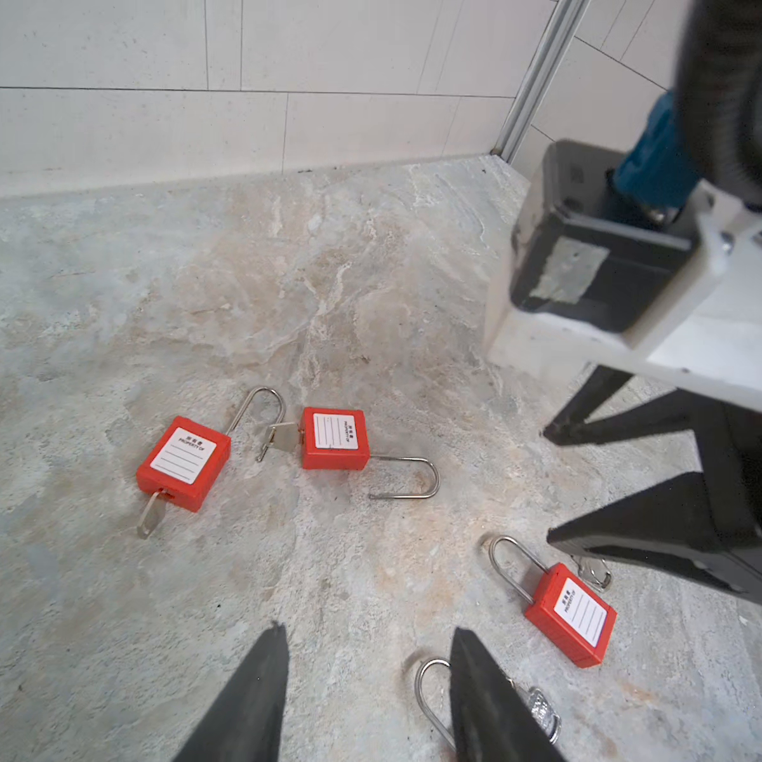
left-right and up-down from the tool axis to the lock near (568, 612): Right by 0.131m; down by 0.145m.
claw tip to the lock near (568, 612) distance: 0.232m.
